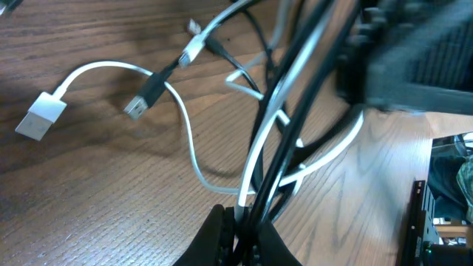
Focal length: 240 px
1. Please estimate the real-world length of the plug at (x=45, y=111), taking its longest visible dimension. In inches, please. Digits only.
1.0
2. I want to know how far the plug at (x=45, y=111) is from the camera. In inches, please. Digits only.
5.5
